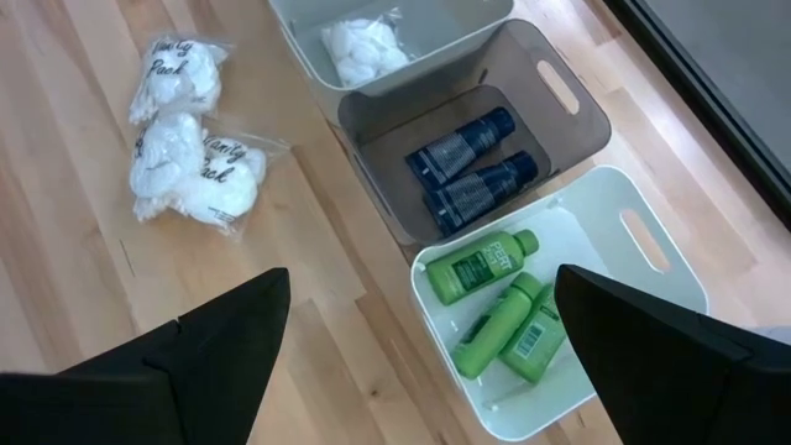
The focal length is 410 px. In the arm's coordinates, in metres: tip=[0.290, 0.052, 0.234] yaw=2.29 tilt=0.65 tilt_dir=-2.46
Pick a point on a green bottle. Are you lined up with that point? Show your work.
Green bottle: pixel (490, 258)
Going straight down, the gripper lands at: (397, 326)
Gap right in the picture ≈ 0.075 m
Gap up in the picture ≈ 0.054 m
Picture right, in the arm's axes = (cos(yaw), sin(yaw)) = (cos(2.29), sin(2.29)) = (-0.659, 0.752)
Picture up, in the arm's axes = (-sin(yaw), cos(yaw)) = (-0.752, -0.659)
Move = gap right × picture right + gap up × picture up = 0.075 × (-0.659, 0.752) + 0.054 × (-0.752, -0.659) = (-0.090, 0.021) m
Target = tip + move = (0.290, 0.052) + (-0.090, 0.021) = (0.200, 0.073) m
Length of the move = √((-0.090)² + 0.021²) = 0.092 m
Lined up (within 0.02 m)? 0.092 ≥ 0.02, so no
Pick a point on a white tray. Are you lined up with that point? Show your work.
White tray: pixel (575, 218)
Going straight down, the gripper lands at: (397, 326)
Gap right in the picture ≈ 0.169 m
Gap up in the picture ≈ 0.100 m
Picture right, in the arm's axes = (cos(yaw), sin(yaw)) = (cos(2.29), sin(2.29)) = (-0.659, 0.752)
Picture up, in the arm's axes = (-sin(yaw), cos(yaw)) = (-0.752, -0.659)
Move = gap right × picture right + gap up × picture up = 0.169 × (-0.659, 0.752) + 0.100 × (-0.752, -0.659) = (-0.187, 0.061) m
Target = tip + move = (0.290, 0.052) + (-0.187, 0.061) = (0.103, 0.113) m
Length of the move = √((-0.187)² + 0.061²) = 0.197 m
Lined up (within 0.02 m)? 0.197 ≥ 0.02, so no
